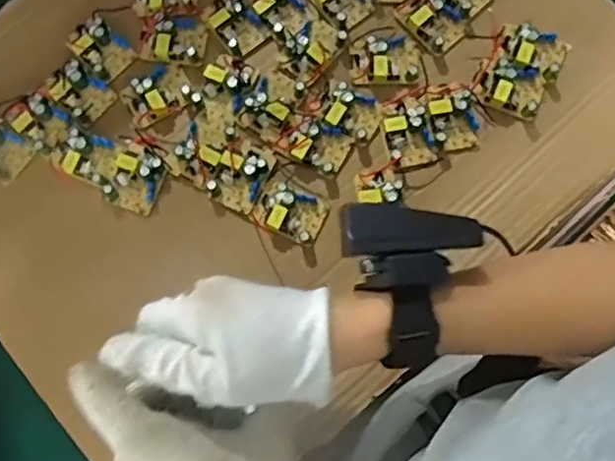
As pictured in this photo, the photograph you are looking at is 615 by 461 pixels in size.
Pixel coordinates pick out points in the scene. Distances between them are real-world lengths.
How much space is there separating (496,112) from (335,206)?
0.141 m

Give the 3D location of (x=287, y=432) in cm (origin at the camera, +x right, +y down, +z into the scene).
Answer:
(-1.1, 11.2, 32.7)

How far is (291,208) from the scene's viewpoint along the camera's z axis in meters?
0.421

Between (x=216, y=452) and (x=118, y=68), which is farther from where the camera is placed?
(x=118, y=68)

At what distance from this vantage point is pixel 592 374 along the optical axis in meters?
0.264

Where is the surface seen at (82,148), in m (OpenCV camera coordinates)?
(-0.165, -0.060, 0.417)

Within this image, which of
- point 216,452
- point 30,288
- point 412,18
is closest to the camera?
point 216,452

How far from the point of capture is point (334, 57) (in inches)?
17.23

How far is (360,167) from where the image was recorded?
434 mm

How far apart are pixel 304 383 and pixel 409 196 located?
19.0 cm

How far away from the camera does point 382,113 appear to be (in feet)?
1.423

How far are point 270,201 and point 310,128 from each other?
0.198ft

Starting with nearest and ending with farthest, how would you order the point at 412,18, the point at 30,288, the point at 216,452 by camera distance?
the point at 216,452, the point at 30,288, the point at 412,18

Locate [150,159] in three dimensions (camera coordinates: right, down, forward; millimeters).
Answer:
(-114, -52, 415)

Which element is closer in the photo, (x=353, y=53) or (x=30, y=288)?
(x=30, y=288)

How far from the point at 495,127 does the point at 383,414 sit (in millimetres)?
225

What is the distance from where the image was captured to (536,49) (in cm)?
43.8

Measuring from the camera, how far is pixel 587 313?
308 mm

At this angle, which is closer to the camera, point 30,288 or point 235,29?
point 30,288

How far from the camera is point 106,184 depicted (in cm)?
41.1

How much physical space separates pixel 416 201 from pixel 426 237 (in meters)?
0.137

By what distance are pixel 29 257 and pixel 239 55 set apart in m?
0.214

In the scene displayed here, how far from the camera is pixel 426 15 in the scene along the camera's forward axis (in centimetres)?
43.3
